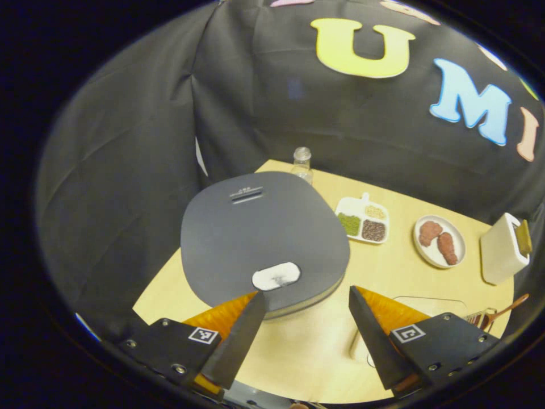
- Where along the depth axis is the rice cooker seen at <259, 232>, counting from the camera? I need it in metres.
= 0.248
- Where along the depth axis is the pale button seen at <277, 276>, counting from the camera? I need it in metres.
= 0.195
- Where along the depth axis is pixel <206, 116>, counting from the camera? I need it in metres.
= 0.707
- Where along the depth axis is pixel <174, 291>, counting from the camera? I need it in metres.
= 0.367
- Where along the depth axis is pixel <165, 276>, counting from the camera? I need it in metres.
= 0.400
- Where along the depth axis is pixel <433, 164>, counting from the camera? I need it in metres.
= 0.455
